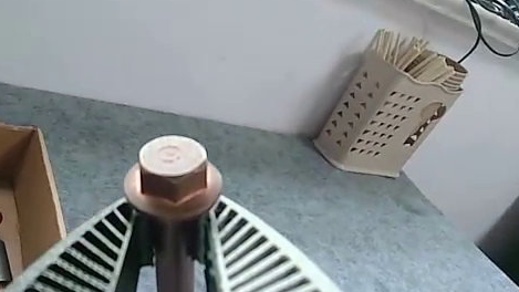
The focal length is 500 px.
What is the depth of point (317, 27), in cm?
62.0
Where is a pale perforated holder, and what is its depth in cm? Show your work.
Position in the image: (385, 113)
Endpoints: (356, 171), (410, 77)
Span in pixels = sqrt((410 - 356)^2 + (171 - 77)^2) = 108 px
Real span ≈ 15.0 cm
Depth = focal length * real span / span in pixels = 500 * 15.0 / 108 = 69.4 cm
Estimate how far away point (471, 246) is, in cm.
67.4
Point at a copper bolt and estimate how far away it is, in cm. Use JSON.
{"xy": [174, 185], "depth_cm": 11.0}
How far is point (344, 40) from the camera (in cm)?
65.0
